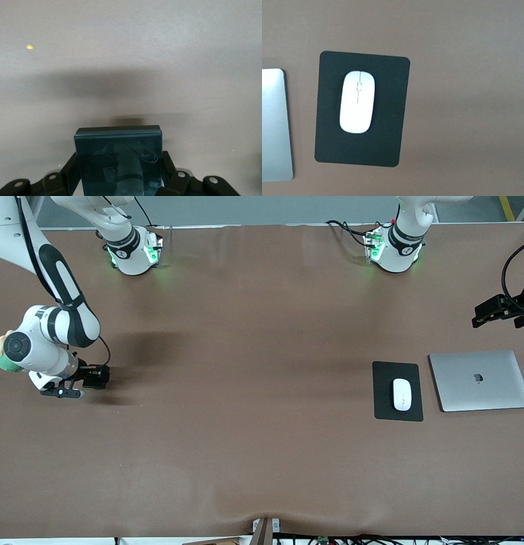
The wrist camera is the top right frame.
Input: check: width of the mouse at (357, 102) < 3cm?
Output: no
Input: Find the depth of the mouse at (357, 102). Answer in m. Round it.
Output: 0.55
